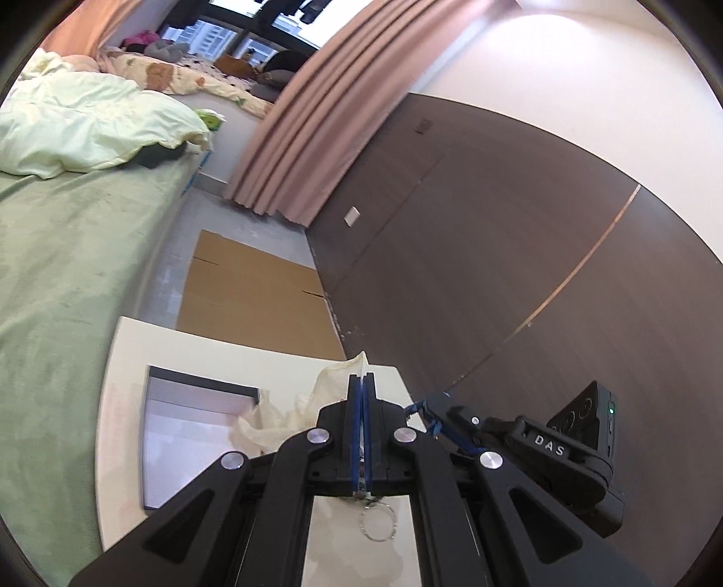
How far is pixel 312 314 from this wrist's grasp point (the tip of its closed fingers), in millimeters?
1149

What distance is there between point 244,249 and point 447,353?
106.1 cm

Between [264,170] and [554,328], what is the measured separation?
5.074 feet

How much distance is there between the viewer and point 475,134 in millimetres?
920

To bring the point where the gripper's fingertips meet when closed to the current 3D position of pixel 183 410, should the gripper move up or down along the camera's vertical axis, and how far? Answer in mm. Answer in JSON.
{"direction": "down", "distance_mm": 64}

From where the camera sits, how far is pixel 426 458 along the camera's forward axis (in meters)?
0.067

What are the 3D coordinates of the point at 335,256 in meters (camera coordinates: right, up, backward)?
(-0.141, 0.284, -1.464)

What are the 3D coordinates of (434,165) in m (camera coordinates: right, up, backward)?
(0.318, 0.627, -1.060)

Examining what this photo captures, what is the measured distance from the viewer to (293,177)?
145.7 cm

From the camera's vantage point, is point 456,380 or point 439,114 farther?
point 439,114

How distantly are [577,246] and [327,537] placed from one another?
0.824 meters

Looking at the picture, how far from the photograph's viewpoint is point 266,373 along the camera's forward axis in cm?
32.7

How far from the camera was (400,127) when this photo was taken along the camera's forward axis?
4.340 ft

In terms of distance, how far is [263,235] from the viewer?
1.499 metres

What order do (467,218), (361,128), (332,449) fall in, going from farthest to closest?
(361,128) → (467,218) → (332,449)

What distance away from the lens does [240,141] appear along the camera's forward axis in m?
1.291

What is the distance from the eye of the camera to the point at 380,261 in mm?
1181

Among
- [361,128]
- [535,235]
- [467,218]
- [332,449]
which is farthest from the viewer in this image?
[361,128]

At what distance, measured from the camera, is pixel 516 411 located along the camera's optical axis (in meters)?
0.616

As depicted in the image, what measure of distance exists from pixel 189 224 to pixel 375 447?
1.422 meters

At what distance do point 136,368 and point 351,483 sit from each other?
269 millimetres

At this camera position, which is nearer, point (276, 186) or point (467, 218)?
point (467, 218)

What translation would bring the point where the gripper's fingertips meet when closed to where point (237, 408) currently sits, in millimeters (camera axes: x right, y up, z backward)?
(-122, -64, -114)

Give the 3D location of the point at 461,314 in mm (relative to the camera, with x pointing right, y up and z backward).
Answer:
(311, -16, -826)

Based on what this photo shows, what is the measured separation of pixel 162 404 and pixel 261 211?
1.546 metres

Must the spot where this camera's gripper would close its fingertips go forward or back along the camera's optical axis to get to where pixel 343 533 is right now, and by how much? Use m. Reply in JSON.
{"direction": "forward", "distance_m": 0.091}

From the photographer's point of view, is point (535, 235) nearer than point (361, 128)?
Yes
